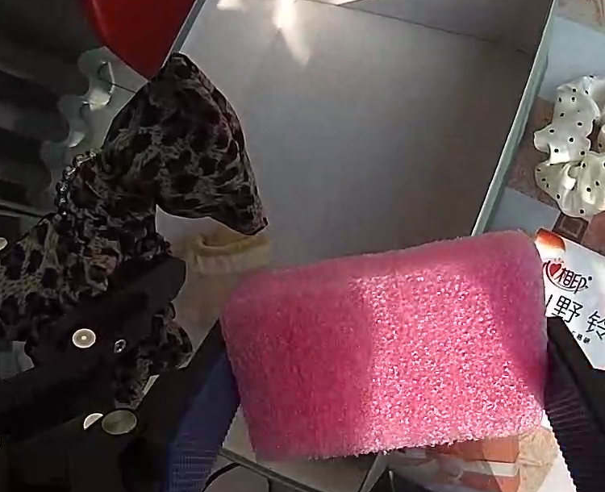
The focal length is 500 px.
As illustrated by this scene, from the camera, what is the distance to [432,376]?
0.322ft

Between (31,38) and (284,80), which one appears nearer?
(284,80)

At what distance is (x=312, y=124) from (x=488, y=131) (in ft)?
0.40

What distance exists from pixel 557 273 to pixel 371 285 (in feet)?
0.53

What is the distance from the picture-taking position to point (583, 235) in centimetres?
27.0

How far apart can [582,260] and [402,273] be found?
164mm

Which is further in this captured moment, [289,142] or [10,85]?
[10,85]

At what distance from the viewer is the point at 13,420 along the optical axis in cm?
10.3

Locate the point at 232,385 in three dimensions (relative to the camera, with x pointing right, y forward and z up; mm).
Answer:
(-16, 109, -31)

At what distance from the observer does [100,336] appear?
5.10 inches

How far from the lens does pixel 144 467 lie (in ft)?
0.25

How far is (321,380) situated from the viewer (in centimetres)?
10.3

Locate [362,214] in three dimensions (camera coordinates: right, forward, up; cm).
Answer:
(3.9, 32.3, 2.1)

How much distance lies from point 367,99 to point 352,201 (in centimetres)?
7.1

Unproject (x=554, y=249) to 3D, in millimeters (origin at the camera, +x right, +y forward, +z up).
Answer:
(122, 221, -4)

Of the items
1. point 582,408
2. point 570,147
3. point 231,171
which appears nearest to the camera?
point 582,408

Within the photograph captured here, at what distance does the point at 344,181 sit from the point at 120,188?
205 millimetres

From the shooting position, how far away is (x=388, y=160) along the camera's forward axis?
12.55 inches

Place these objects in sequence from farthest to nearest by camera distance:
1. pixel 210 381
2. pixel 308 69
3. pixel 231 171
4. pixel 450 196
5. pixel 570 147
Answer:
pixel 308 69 > pixel 450 196 > pixel 570 147 > pixel 231 171 > pixel 210 381

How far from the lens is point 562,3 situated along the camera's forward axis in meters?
0.28

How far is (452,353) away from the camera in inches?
3.81

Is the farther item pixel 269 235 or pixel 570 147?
pixel 269 235
